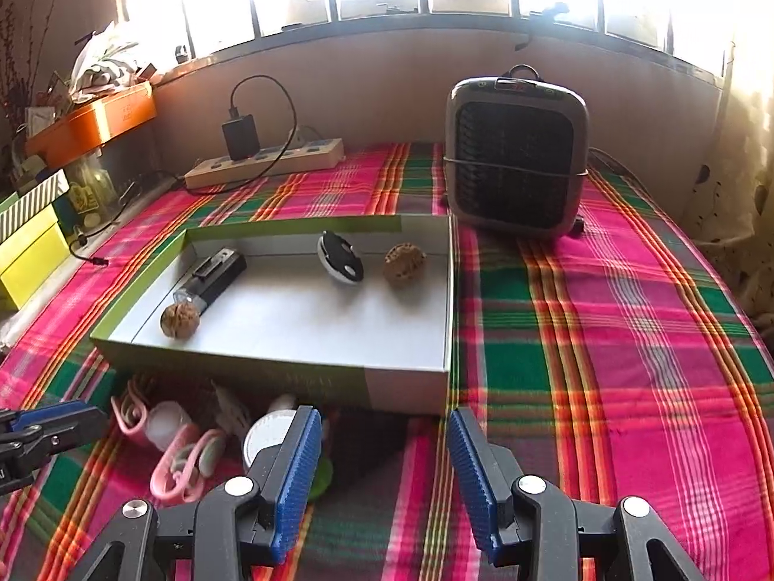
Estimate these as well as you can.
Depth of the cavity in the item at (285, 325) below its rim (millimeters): 35
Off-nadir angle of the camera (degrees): 52
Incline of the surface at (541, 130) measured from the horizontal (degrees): 83
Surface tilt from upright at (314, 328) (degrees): 89
